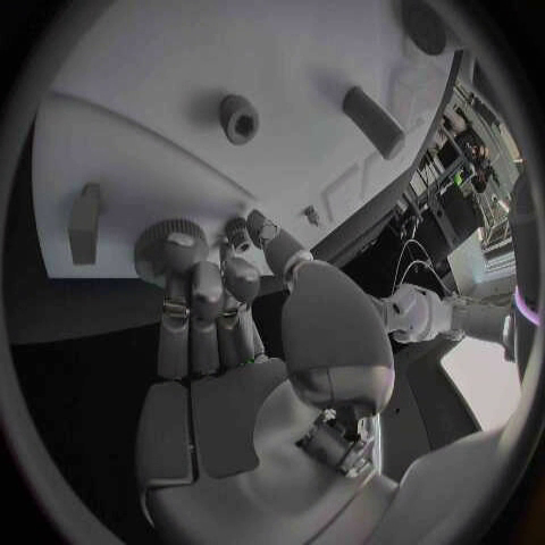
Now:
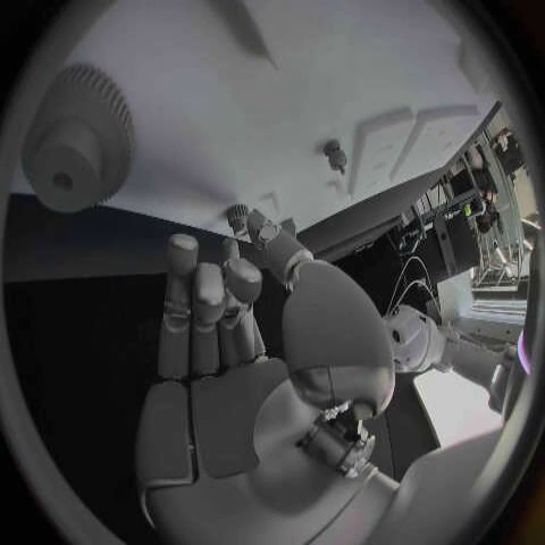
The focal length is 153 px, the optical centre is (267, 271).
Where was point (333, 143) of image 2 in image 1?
[309, 207]
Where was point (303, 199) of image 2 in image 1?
[298, 239]
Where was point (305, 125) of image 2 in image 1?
[290, 208]
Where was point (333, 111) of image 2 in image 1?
[304, 195]
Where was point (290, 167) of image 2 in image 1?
[285, 228]
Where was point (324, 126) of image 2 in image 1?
[301, 203]
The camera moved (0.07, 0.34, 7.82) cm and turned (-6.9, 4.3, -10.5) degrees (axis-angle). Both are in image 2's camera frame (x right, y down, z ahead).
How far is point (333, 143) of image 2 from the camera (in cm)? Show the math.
In image 1: (309, 207)
Lens distortion: too large to triangulate
Depth by eye ≈ 9.5 cm
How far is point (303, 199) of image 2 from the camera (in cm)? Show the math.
In image 1: (298, 239)
Lens distortion: too large to triangulate
Depth by eye ≈ 16.7 cm
